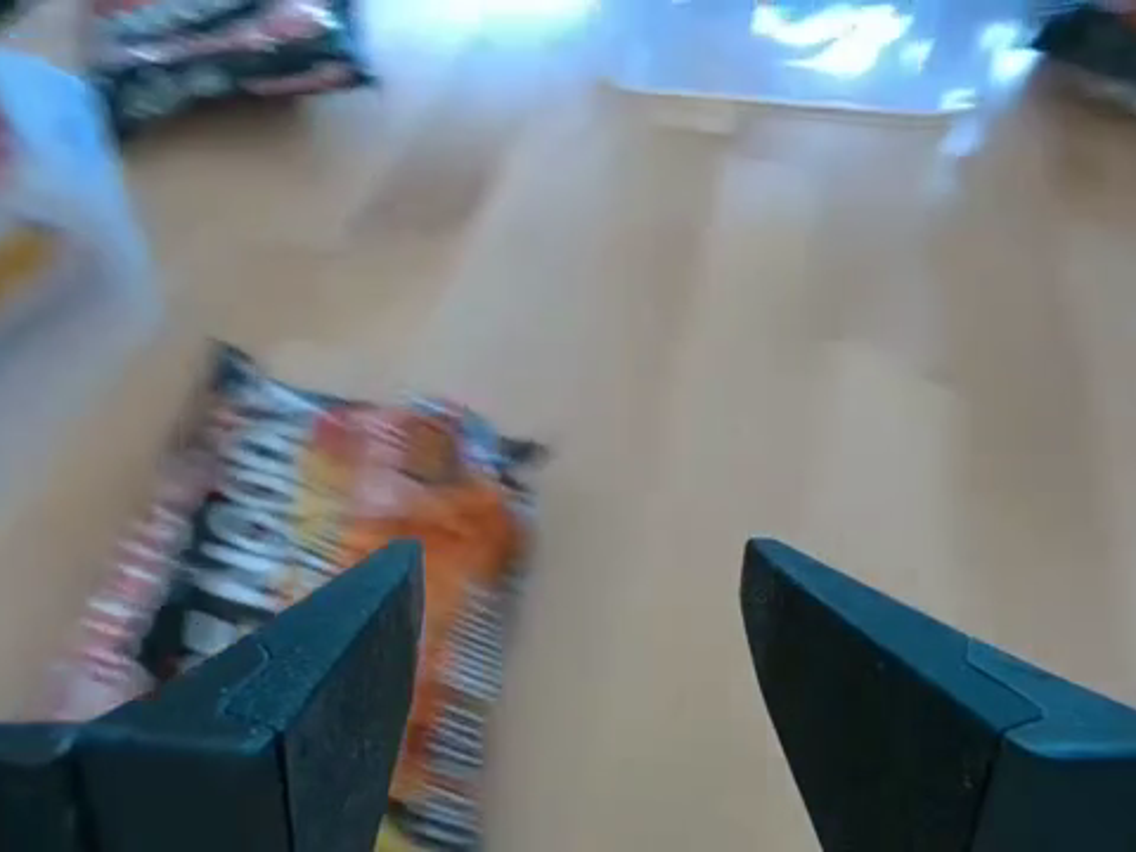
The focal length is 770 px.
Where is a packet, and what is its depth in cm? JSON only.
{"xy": [188, 50], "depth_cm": 32.6}
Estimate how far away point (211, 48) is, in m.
0.326
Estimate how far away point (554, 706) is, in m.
0.206
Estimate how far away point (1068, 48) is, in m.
0.347
